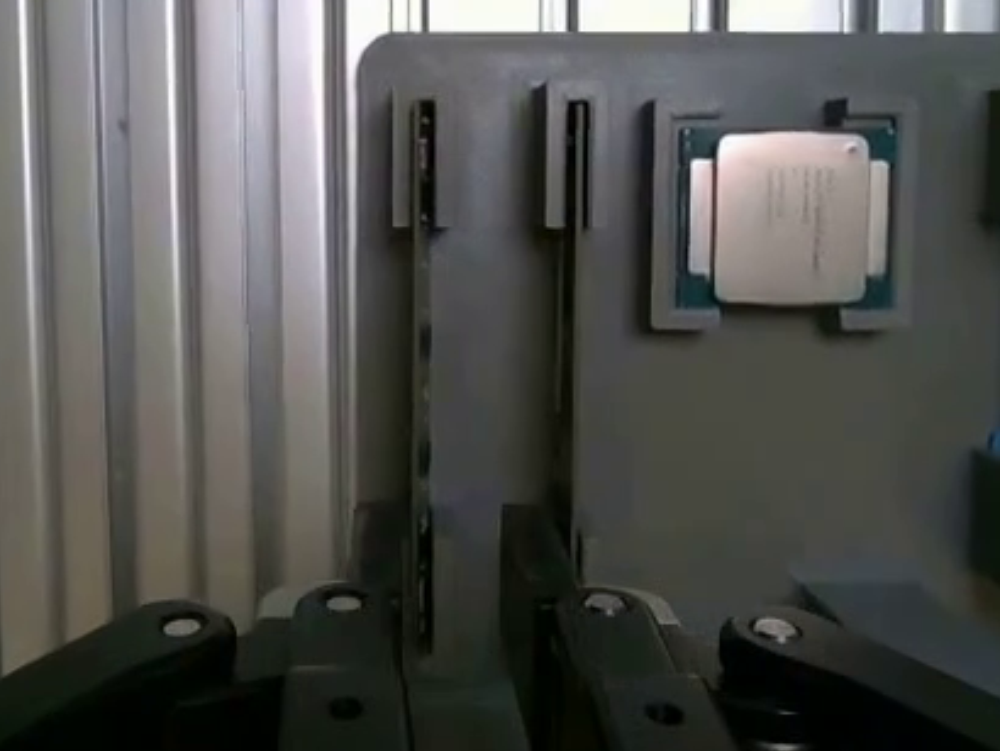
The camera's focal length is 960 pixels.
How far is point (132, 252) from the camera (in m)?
0.262
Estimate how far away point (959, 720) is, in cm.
8.2
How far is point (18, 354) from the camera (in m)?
0.263
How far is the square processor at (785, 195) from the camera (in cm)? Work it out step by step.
Actual size ≈ 4.2 cm
Edge pixels: (785, 132), (785, 303)
Size in the image = 303 - 132 = 171 px
Depth = focal length × actual size / size in the image = 960 × 4.2 / 171 = 23.6 cm
